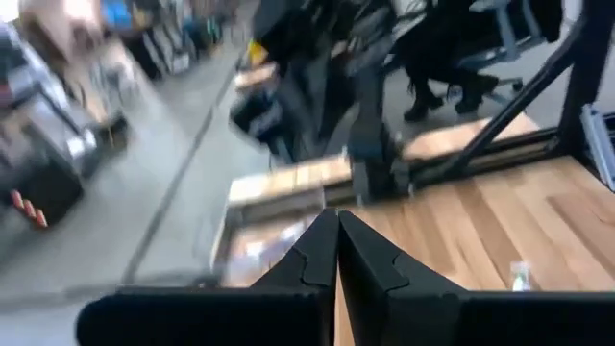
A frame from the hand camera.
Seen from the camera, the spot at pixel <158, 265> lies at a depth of 201cm.
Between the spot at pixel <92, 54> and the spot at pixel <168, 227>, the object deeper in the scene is the spot at pixel <92, 54>.
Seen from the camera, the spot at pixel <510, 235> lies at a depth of 51cm.
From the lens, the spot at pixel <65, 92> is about 360cm away.
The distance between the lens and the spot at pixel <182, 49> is 517cm.
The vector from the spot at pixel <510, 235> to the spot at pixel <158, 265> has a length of 205cm.
